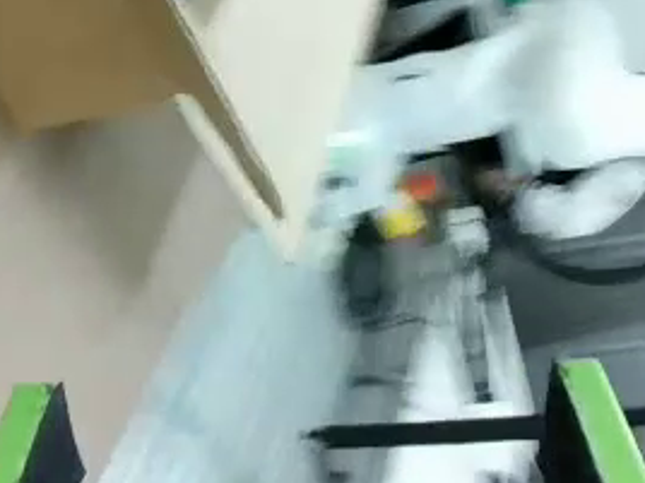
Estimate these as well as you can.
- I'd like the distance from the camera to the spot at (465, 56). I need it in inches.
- 39.0 inches
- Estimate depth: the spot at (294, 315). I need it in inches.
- 40.7 inches
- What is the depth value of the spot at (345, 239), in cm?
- 118.1 centimeters
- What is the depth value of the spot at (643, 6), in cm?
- 344.3 centimeters
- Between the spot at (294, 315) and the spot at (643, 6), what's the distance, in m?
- 2.982 meters
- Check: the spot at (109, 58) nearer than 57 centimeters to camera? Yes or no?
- Yes
